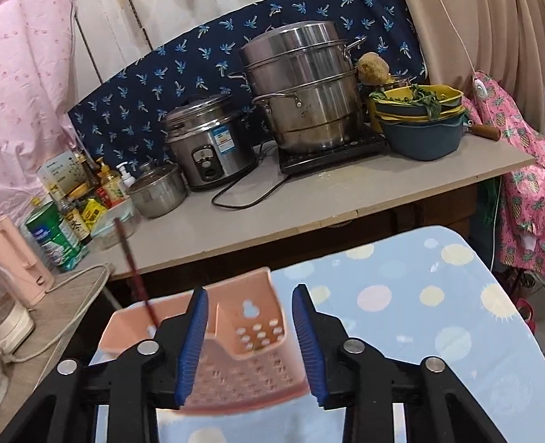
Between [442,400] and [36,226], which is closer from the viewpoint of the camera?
[442,400]

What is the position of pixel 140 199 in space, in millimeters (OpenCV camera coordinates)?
(-393, -67, 762)

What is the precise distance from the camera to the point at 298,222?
520 mm

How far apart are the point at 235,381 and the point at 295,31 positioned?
64.6 cm

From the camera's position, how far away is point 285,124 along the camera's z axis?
657 millimetres

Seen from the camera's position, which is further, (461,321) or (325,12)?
(325,12)

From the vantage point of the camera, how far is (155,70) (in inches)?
33.87

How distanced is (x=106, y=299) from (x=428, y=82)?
1184mm

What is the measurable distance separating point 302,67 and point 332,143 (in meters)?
0.201

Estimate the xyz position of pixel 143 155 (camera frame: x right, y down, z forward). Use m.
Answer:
(-0.549, -0.287, 1.080)

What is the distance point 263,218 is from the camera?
0.576 m

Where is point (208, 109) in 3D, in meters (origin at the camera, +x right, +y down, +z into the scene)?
(-0.175, -0.317, 0.721)

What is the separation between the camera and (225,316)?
26.7 cm

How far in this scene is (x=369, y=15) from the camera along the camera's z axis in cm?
72.3

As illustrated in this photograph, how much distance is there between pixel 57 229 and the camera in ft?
2.129

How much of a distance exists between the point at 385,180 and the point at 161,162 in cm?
91.7

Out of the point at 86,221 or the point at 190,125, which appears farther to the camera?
the point at 86,221

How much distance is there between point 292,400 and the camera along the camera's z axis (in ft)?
0.861

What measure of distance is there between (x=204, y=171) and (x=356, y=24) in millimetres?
745

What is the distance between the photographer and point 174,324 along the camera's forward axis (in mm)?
88

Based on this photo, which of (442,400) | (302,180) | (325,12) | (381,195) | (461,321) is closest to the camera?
(442,400)

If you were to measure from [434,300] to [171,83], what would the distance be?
103.1 centimetres

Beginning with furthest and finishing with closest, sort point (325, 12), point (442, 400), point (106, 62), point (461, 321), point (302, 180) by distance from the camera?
point (106, 62)
point (325, 12)
point (302, 180)
point (461, 321)
point (442, 400)
